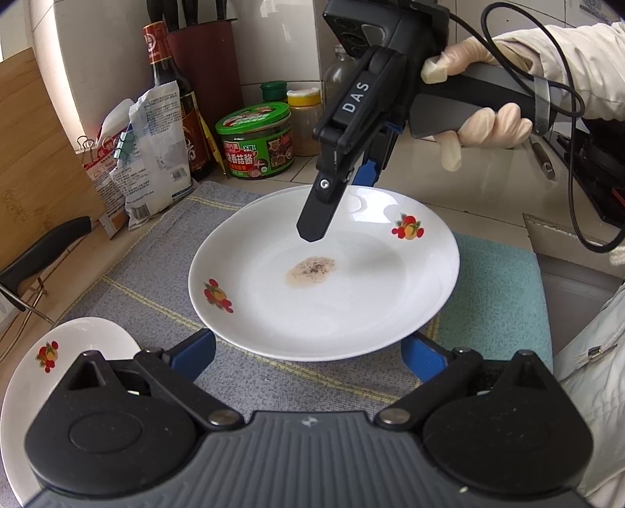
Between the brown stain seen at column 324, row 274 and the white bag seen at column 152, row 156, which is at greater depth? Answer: the white bag
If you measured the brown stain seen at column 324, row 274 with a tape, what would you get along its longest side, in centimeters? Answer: 3.4 cm
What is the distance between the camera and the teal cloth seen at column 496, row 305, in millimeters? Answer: 205 mm
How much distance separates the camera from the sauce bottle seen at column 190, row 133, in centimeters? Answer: 34.7 cm
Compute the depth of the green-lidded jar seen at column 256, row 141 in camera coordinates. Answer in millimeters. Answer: 338 mm
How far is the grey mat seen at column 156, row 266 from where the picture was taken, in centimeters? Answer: 27.1 cm
